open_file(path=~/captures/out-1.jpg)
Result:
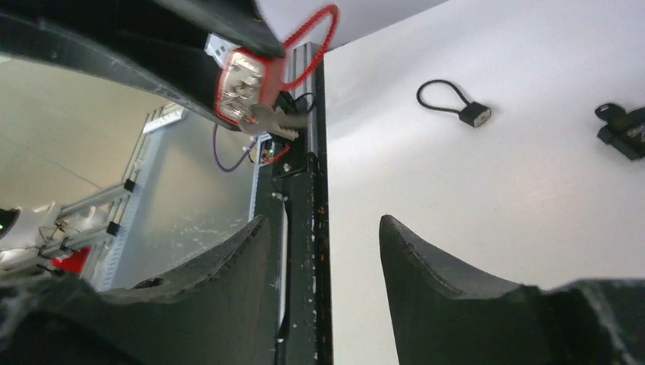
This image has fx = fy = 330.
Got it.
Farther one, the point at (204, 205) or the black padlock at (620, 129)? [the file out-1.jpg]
The point at (204, 205) sits farther back.
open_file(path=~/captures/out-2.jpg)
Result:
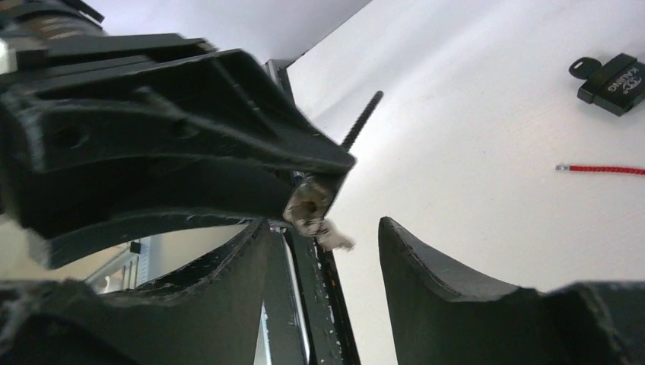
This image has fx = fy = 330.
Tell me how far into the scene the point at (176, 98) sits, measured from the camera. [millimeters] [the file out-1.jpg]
156 mm from the camera.
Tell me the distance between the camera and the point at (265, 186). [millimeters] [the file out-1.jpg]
Around 611 mm.
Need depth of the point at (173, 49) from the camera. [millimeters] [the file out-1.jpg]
It's about 173 mm away.
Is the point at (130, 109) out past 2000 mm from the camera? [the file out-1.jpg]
no
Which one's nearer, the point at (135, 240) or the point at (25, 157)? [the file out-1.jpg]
Should be the point at (135, 240).
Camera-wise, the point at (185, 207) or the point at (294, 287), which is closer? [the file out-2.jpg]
The closer one is the point at (185, 207).
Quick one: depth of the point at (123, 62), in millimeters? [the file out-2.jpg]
I'd estimate 113 mm.
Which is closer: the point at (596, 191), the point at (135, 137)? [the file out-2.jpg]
Should be the point at (135, 137).
